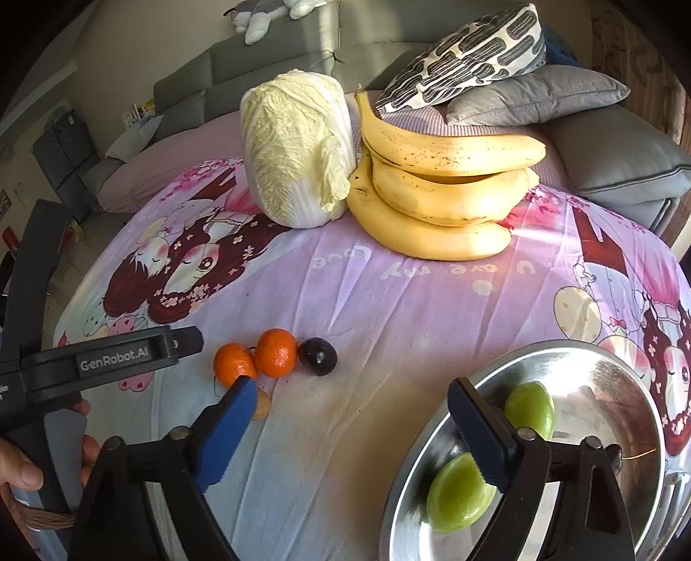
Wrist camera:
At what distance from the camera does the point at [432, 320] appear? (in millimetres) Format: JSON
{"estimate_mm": 201}
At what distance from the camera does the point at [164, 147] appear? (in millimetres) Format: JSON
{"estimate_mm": 894}
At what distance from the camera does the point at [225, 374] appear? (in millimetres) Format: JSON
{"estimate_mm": 175}
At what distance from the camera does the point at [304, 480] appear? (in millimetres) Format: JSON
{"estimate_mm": 148}
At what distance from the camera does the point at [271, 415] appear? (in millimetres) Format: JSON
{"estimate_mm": 178}
